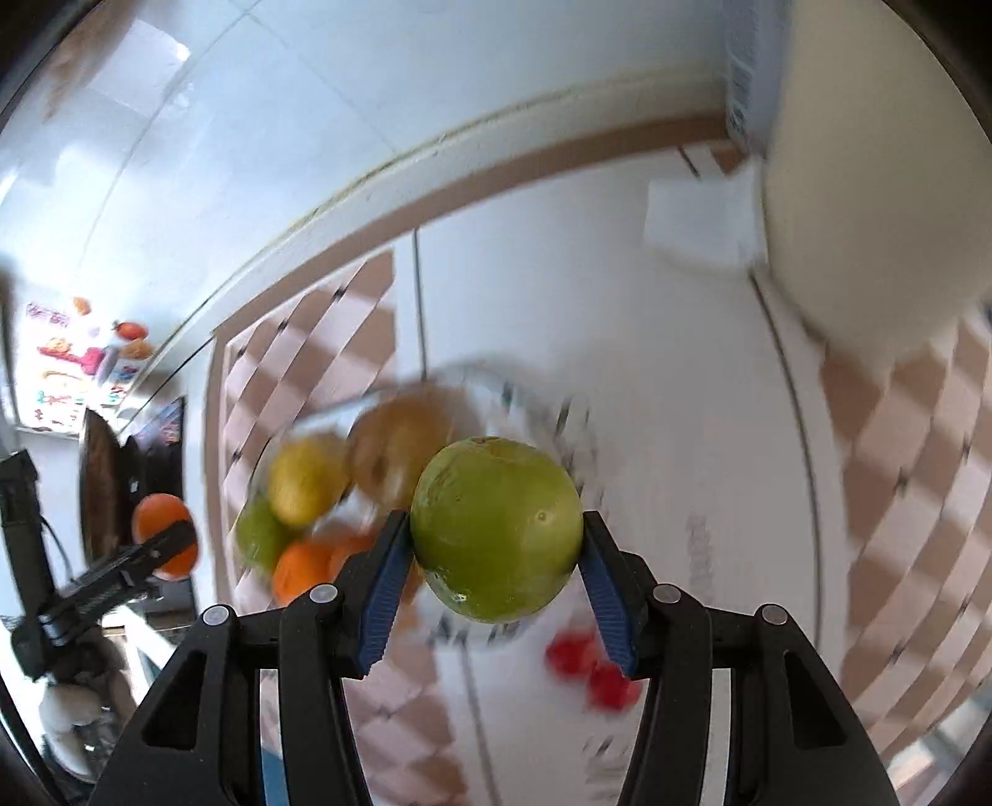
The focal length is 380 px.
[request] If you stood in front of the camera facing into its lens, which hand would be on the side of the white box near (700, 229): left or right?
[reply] Left.
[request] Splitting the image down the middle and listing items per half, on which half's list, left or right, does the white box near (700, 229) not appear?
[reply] Left.
